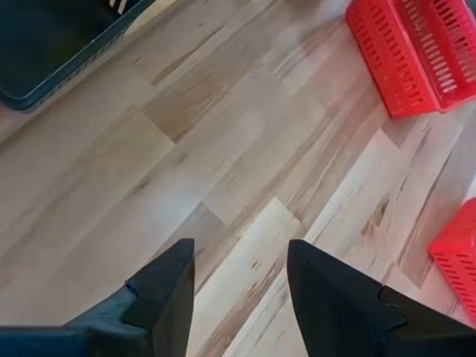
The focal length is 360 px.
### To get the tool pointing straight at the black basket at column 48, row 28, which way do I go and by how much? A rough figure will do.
12 cm left / 8 cm up.

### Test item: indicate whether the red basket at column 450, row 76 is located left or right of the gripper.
Right.

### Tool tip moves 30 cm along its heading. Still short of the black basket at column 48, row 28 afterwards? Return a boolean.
False

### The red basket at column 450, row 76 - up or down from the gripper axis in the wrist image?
Up.

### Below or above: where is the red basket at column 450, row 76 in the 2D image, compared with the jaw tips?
Above.

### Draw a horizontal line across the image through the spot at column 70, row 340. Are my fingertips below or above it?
Above.

